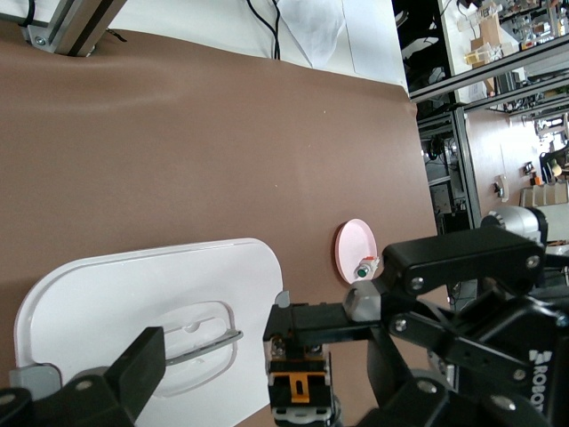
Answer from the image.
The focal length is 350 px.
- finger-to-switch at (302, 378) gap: 2.2 centimeters
